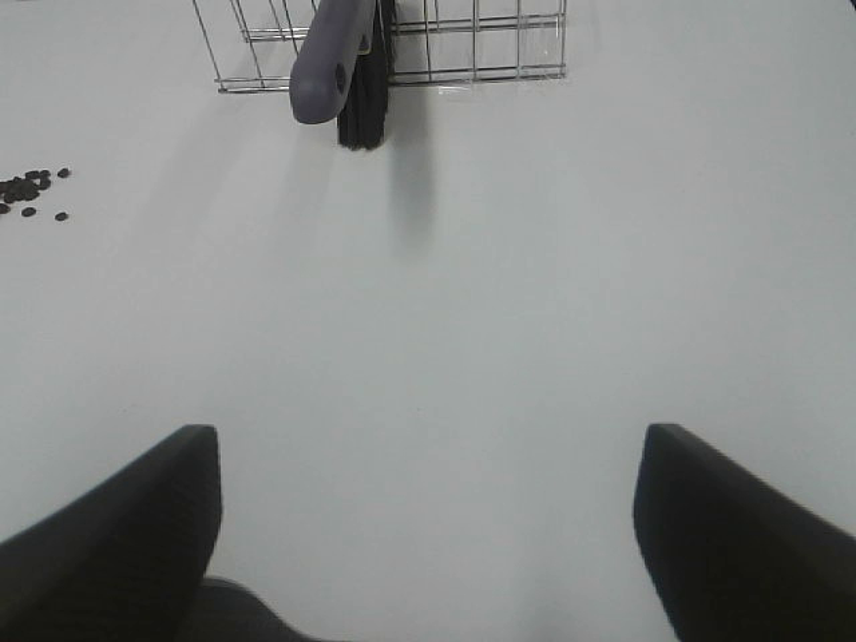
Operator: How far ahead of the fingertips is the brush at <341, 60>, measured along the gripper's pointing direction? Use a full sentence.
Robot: The along-axis distance from the fingertips to the brush at <341, 60> works out to 28.6 cm.
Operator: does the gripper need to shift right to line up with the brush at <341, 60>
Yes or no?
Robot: no
